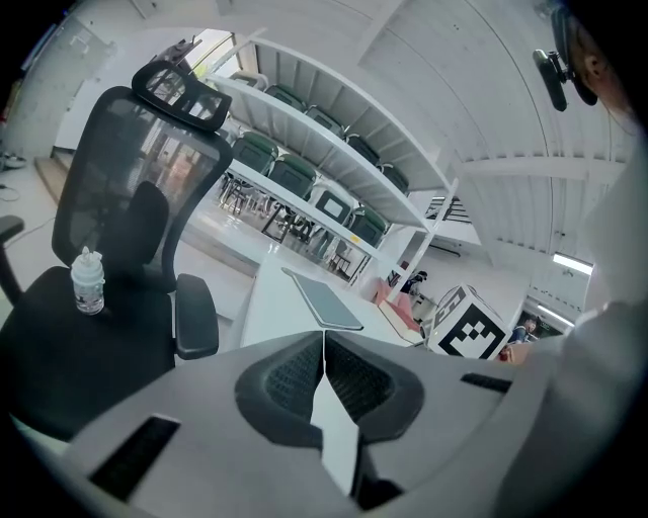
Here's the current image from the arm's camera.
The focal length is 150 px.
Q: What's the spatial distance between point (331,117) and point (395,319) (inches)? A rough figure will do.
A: Roughly 51 in in a straight line.
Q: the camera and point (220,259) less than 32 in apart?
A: no
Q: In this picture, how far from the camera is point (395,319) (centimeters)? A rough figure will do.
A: Roughly 61 cm from the viewpoint.
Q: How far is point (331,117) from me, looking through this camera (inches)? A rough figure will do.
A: It's about 34 in away.
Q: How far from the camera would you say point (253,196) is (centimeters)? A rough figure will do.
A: 383 cm from the camera.
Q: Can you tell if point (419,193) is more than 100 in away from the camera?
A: no
